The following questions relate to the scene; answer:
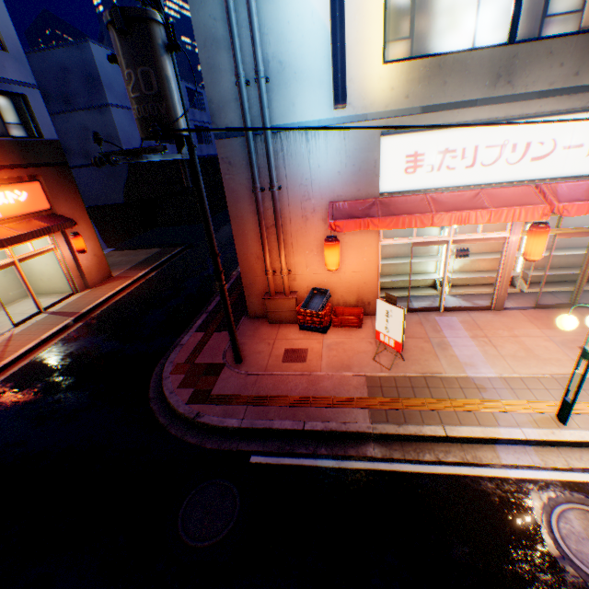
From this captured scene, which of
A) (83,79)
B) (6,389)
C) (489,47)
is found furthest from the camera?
(83,79)

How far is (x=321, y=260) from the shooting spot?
362 inches

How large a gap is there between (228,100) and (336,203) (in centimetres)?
383

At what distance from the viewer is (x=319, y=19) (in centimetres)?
668

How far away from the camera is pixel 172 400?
23.6 ft

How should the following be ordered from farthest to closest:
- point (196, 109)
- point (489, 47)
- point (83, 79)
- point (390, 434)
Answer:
point (196, 109), point (83, 79), point (489, 47), point (390, 434)

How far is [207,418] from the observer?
6598 millimetres

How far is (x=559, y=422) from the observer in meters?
5.62

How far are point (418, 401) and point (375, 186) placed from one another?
5566 millimetres

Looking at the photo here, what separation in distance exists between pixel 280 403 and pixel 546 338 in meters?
7.27

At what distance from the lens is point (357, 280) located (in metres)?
9.34

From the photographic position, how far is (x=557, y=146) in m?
7.34

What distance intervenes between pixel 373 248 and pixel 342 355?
3.30 m

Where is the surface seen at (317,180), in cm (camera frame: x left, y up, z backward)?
(-63, 316, -819)

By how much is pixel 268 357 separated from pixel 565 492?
6.41 metres

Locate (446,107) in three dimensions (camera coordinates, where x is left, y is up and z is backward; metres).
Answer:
(-3.66, 4.51, -7.09)

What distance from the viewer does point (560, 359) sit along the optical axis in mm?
7121

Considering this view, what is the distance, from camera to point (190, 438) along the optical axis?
639cm

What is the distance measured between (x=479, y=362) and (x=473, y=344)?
0.74 metres

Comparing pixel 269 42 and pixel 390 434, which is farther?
pixel 269 42

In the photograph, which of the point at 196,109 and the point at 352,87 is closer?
the point at 352,87

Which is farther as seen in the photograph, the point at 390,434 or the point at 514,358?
the point at 514,358

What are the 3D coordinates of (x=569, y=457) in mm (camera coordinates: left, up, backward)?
(-4857, -2888, -5207)
